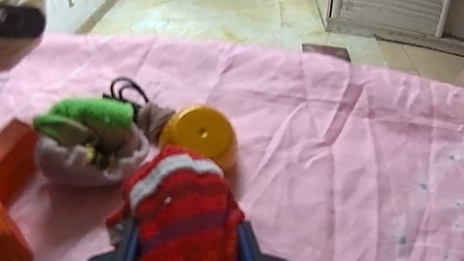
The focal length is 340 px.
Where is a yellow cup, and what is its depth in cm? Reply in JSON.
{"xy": [198, 134], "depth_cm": 16.4}
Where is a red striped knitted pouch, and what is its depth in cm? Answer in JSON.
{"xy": [182, 260], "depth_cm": 9.9}
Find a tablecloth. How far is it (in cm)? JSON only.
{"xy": [373, 162], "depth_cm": 17.0}
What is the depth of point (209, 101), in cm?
21.7
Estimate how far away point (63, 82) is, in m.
0.251
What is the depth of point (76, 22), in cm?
186.1
